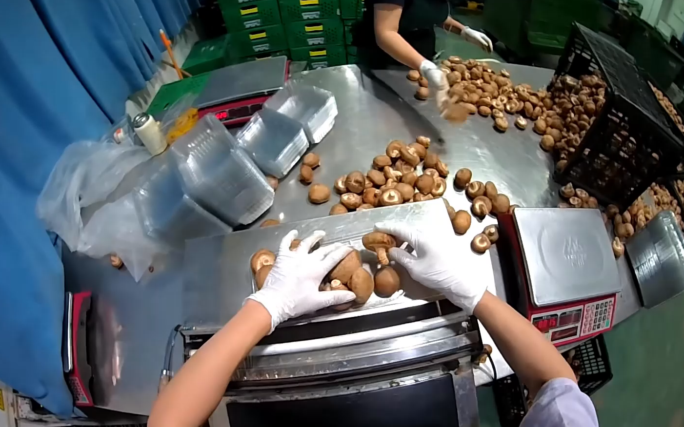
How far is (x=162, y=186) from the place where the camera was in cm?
55.5

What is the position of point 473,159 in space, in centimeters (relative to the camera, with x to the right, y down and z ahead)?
(37.4, -16.0, 78.9)

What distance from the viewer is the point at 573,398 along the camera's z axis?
0.22 meters

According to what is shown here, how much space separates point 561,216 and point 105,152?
1358 mm

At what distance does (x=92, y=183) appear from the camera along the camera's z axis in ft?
2.60

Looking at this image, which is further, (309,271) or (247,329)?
(309,271)

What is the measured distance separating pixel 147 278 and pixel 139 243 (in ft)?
0.35

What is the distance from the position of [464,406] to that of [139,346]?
28.50 inches

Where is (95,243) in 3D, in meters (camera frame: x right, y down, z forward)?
(-0.712, 0.068, 0.646)

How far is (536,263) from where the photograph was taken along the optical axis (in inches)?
20.16

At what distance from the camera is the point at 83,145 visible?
2.495ft

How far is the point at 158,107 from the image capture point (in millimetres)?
1370

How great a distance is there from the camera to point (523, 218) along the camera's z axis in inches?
21.98

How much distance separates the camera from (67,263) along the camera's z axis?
2.243 feet

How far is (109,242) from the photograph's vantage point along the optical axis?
633 mm

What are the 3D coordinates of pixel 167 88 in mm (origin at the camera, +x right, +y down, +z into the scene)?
(-1003, -758, 1428)

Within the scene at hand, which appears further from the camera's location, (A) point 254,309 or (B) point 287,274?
(B) point 287,274

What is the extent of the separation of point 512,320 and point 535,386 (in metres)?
0.11

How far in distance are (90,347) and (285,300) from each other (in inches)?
26.69

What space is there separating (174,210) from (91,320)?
1.591ft
